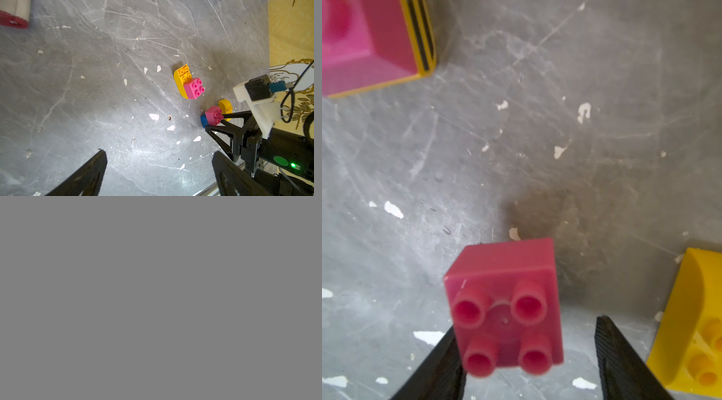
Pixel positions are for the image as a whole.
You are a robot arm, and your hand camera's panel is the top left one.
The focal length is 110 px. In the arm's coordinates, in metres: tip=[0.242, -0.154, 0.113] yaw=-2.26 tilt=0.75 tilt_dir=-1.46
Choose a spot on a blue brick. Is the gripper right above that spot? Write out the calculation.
Blue brick: at (203, 120)
Going straight down, the gripper lands at: (124, 129)
Gap right in the image ≈ 0.195 m
Gap up in the image ≈ -0.004 m
Image right, in the arm's axes = (cos(yaw), sin(yaw)) = (cos(-2.26), sin(-2.26)) = (-0.636, -0.772)
Image up, in the arm's axes = (-sin(yaw), cos(yaw)) = (0.772, -0.636)
Move = gap right × image right + gap up × image up = 0.195 × (-0.636, -0.772) + (-0.004) × (0.772, -0.636) = (-0.127, -0.148) m
Target = tip + move = (0.242, -0.154) + (-0.127, -0.148) = (0.115, -0.302) m
Distance to move = √((-0.127)² + (-0.148)²) = 0.195 m
Lined up (within 0.02 m)? 0.195 ≥ 0.02, so no
